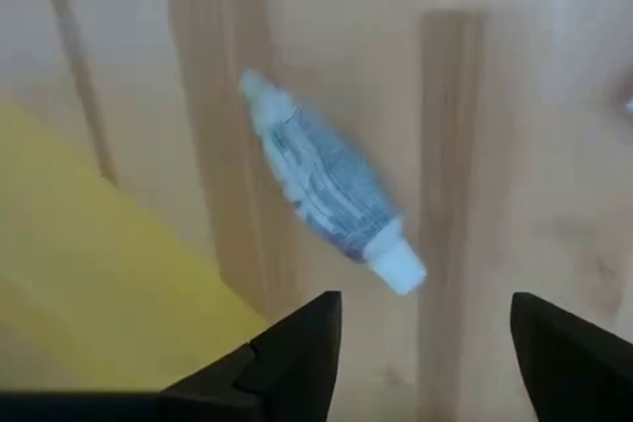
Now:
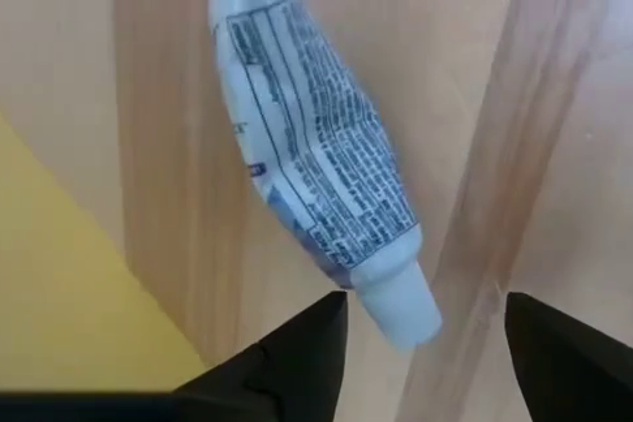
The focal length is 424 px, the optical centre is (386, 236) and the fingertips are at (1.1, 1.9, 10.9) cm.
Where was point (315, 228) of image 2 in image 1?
[336, 230]
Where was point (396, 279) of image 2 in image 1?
[391, 250]
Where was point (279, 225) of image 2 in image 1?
[314, 235]
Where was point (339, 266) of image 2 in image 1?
[354, 250]
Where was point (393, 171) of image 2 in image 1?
[377, 186]
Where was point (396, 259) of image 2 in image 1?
[389, 238]
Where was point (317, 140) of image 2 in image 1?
[327, 178]
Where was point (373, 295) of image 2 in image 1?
[378, 263]
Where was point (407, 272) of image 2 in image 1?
[397, 245]
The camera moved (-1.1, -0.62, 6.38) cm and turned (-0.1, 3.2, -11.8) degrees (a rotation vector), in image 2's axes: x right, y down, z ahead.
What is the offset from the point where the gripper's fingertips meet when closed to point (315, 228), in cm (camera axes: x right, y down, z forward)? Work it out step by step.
Same point in image 1: (336, 230)
Lens distortion: small, but the point shifts too little to triangulate reliably
Estimated depth ≈ 9.2 cm
Right of the camera = (x − centre x) × depth / focal length = (315 − 386) × 9.2 / 424 = -1.5 cm
Down from the camera = (y − centre y) × depth / focal length = (228 − 236) × 9.2 / 424 = -0.2 cm
From the fingertips = (right, down, depth) − fingertips = (-1.5, -0.2, 9.2) − (1.1, 1.9, 10.9) = (-2.6, -2.1, -1.7) cm
Would closing now pinch that exact spot? no
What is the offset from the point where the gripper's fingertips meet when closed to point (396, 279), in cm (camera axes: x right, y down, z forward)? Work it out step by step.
Same point in image 1: (391, 250)
Lens distortion: small
With the camera's turn undone = (391, 250) rotated by (0.1, -3.2, 11.8) degrees = (365, 248)
Disparity in x = 365 − 396 = -31 px
Pixels from centre = 365 − 386 = -21 px
Depth = (focal length × move right − pixels from centre × move ahead) / disparity = (424 × (-1.1) − (-21) × 6.38) / (-31) = (-466.4 − (-133.98)) / (-31) = -332.42 / (-31) = 10.7 cm
Right of the camera = (x − centre x) × depth / focal length = (396 − 386) × 10.7 / 424 = 0.3 cm
Down from the camera = (y − centre y) × depth / focal length = (279 − 236) × 10.7 / 424 = 1.1 cm
From the fingertips = (right, down, depth) − fingertips = (0.3, 1.1, 10.7) − (1.1, 1.9, 10.9) = (-0.8, -0.8, -0.2) cm
Would closing now pinch that exact spot? yes
